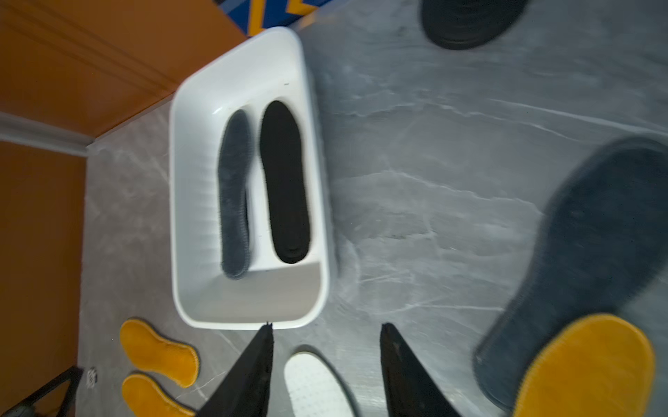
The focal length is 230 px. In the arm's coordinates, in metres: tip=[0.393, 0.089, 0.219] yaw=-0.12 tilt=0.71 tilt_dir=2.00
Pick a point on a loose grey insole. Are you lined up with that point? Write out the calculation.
Loose grey insole: at (597, 231)
Going straight down, the gripper lands at: (399, 271)
Offset right in the image ≈ 0.177 m
Offset up in the image ≈ 0.045 m
Image right, in the arm's axes = (cos(yaw), sin(yaw)) = (cos(-0.12), sin(-0.12)) = (0.993, -0.120)
Image up, in the arm's axes = (-sin(yaw), cos(yaw)) = (0.120, 0.993)
Move = offset right × image right + offset up × image up = 0.177 × (0.993, -0.120) + 0.045 × (0.120, 0.993) = (0.181, 0.023) m
New position = tip + move = (0.393, 0.089) + (0.181, 0.023) = (0.574, 0.112) m
Distance to move = √(0.181² + 0.023²) = 0.182 m
Lined up (within 0.02 m)? 0.182 ≥ 0.02, so no
